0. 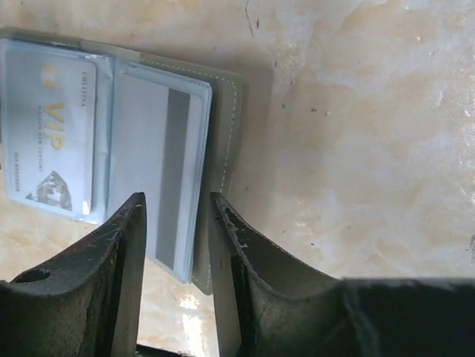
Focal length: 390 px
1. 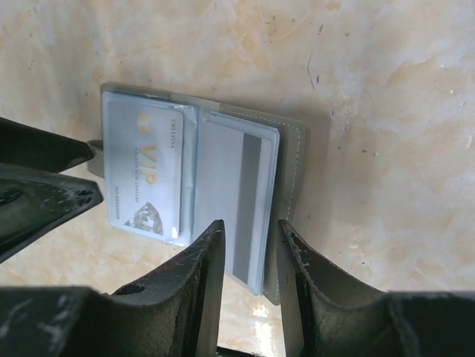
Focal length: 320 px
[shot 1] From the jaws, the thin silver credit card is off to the left as seen in the photo.
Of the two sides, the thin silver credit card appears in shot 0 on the left.
